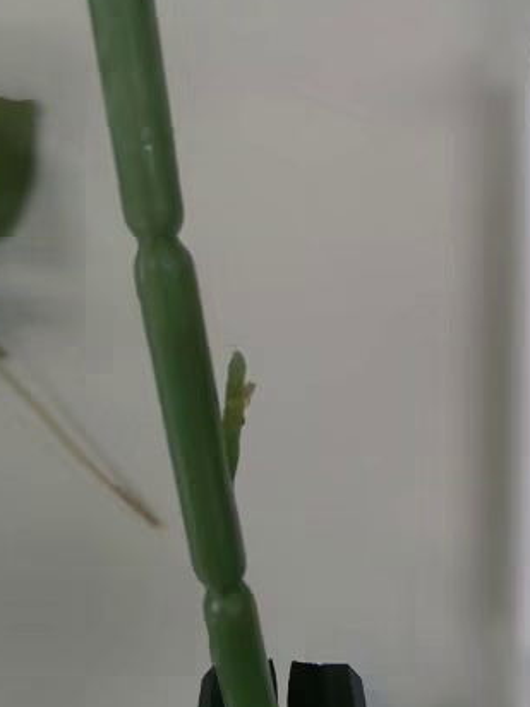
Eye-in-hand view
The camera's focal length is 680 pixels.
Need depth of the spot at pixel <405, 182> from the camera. It's 33.3 centimeters away.
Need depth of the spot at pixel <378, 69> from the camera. It's 32.5 centimeters away.
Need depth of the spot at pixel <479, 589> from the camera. It's 37.1 centimeters away.
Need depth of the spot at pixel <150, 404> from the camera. It's 40.8 centimeters away.
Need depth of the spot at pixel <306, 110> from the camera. It's 34.0 centimeters away.
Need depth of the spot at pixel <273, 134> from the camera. It's 34.8 centimeters away.
